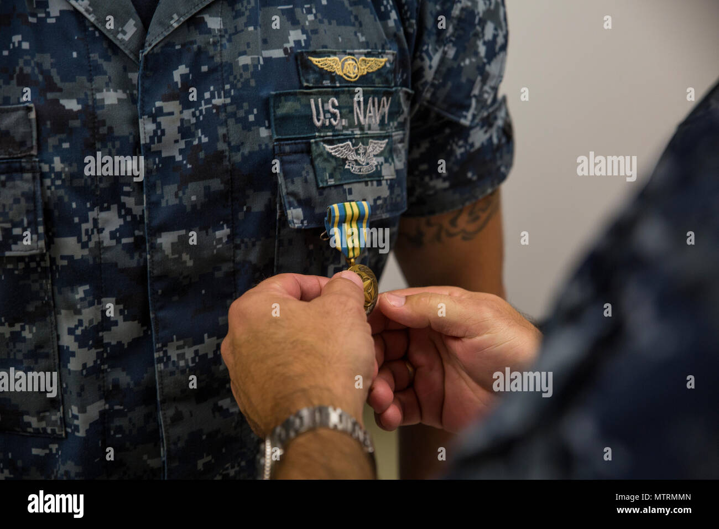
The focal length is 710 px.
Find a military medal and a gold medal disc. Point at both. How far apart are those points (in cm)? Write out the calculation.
Military medal: pixel (352, 241), depth ~ 55.4 cm
Gold medal disc: pixel (367, 285), depth ~ 50.6 cm
Gap in the image plane ~ 3.5 cm
Depth gap = 55.4 - 50.6 = 4.8 cm
Distance = sqrt(gap in the image plane**2 + depth gap**2) = sqrt(3.5**2 + 4.8**2) = 5.9 cm
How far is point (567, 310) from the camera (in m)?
0.244
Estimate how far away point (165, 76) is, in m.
0.494
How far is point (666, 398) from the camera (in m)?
0.229
